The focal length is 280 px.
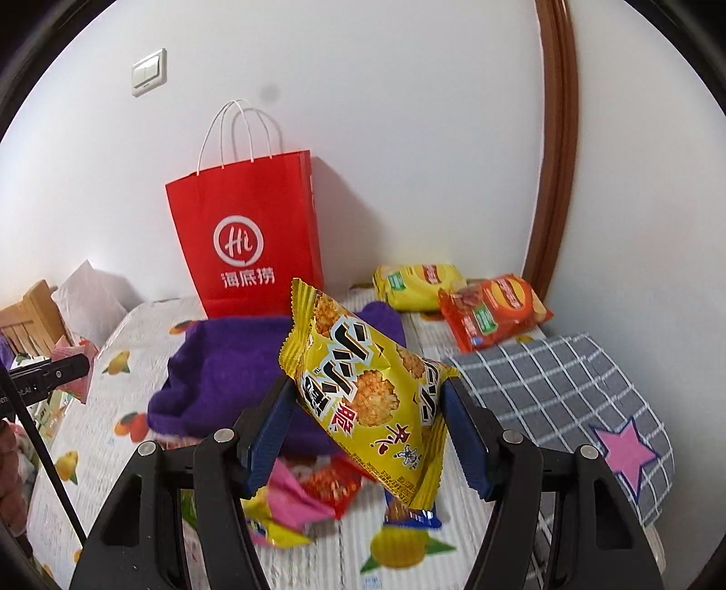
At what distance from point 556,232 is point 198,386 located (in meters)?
0.724

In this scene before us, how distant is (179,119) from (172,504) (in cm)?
58.4

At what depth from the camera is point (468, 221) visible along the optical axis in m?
0.526

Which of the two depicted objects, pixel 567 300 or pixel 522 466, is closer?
pixel 522 466

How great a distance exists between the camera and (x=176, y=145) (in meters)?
0.370

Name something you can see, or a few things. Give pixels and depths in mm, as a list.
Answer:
- yellow rice-cracker bag (368, 386): 93 mm

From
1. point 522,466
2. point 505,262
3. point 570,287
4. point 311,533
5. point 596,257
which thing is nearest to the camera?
point 522,466

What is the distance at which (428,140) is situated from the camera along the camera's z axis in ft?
1.399

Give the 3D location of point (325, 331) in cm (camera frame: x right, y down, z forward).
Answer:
(-1.6, 0.9, 10.5)

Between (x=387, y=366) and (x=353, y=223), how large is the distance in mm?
455

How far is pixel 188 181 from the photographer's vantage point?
32.1 centimetres

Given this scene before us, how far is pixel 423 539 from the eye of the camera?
7.44 inches

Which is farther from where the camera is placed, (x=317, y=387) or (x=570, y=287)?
(x=570, y=287)

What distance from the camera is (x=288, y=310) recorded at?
0.472 meters

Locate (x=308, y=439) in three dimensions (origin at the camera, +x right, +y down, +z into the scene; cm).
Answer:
(-5.9, 13.1, 25.3)

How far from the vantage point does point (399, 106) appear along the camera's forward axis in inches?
15.22

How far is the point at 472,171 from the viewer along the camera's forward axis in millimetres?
464

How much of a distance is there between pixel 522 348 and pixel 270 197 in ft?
1.383
